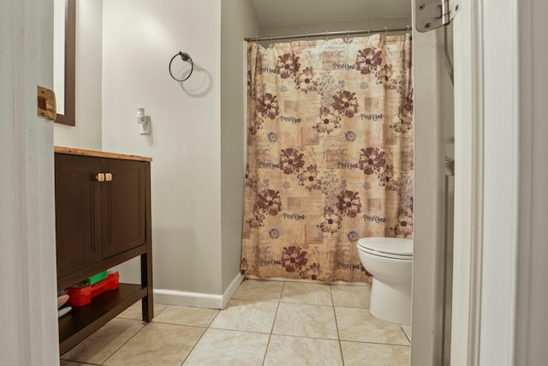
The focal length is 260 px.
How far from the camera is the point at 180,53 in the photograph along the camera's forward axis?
154 cm

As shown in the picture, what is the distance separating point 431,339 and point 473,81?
600mm

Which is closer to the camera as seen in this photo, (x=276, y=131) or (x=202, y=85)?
(x=202, y=85)

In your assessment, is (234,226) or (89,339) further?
(234,226)

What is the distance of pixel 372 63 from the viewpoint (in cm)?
195

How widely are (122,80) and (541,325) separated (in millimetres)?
2069

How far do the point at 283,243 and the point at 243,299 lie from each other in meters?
0.53

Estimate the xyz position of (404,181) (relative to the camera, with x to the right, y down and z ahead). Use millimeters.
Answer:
(994, -13, 1970)

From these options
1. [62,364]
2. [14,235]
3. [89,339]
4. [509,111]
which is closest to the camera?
[509,111]

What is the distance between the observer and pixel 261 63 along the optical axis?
6.70ft

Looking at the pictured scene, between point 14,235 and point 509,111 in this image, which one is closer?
point 509,111

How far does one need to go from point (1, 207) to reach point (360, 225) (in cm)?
193

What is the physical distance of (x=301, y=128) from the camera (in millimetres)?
2033

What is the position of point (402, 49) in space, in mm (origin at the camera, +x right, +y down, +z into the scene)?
(959, -1001, 1938)

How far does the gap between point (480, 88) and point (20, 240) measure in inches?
29.9

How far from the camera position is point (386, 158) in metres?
1.98

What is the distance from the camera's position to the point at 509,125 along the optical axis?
334mm

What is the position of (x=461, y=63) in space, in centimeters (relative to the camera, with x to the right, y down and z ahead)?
(32, -20, 44)

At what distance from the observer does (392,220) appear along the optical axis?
1.98 meters

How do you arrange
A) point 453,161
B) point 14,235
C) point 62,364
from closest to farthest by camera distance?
point 14,235, point 453,161, point 62,364

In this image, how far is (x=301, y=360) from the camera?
1.13 m

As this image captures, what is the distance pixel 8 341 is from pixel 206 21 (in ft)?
5.51

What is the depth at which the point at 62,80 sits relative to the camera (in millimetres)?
1471
